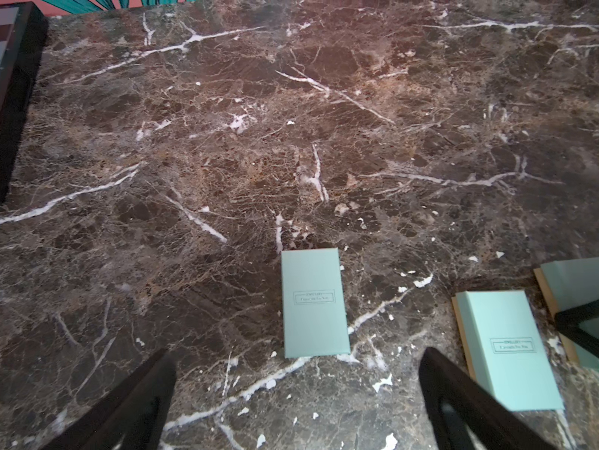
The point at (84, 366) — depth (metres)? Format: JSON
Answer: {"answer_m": 0.213}
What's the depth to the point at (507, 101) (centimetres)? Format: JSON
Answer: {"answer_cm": 33.3}
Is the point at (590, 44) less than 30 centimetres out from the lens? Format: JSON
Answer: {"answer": false}
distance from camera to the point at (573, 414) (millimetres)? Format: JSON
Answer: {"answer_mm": 214}
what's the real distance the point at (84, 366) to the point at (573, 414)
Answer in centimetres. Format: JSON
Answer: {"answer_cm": 40.7}
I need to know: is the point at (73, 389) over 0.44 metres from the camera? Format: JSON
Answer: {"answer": false}
